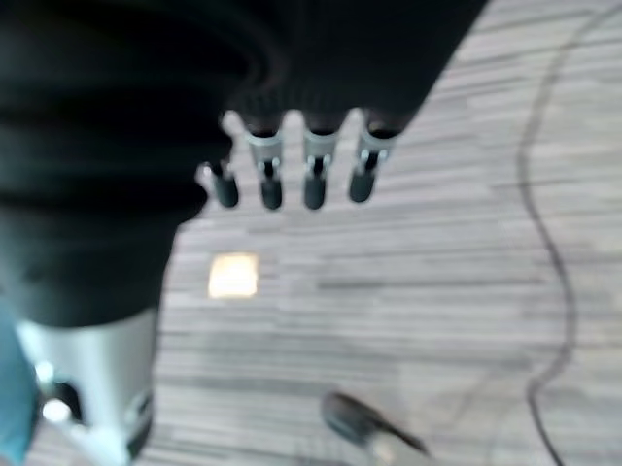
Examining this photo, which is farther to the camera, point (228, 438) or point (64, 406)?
point (228, 438)

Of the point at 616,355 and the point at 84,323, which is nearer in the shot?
the point at 84,323

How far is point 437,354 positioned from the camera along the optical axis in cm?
52.9

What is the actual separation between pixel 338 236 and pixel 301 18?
0.626 m

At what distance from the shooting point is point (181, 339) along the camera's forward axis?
0.679 metres

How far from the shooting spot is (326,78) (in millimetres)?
77

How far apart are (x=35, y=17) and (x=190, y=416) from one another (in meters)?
0.686

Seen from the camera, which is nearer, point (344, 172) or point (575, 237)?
point (575, 237)

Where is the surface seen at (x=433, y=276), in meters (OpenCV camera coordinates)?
(0.264, 0.054, 0.589)

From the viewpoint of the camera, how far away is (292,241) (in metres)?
0.708

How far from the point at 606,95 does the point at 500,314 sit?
22.44 inches

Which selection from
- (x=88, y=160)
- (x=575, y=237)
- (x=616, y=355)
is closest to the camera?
(x=88, y=160)

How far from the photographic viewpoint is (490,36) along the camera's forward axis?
841 mm

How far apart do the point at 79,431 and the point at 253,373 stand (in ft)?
1.320

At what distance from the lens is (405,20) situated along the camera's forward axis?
0.066 m

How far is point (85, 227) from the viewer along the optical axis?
7.7 cm

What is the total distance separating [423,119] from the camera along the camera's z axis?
2.530ft

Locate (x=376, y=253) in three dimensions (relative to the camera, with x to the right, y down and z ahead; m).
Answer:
(0.168, 0.013, 0.639)

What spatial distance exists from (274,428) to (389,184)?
557mm

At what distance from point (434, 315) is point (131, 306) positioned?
1.757 feet

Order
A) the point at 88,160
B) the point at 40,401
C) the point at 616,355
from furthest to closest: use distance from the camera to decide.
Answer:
the point at 40,401, the point at 616,355, the point at 88,160

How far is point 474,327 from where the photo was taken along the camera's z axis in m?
0.532

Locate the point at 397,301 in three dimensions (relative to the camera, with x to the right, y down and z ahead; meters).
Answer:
(0.192, 0.103, 0.587)
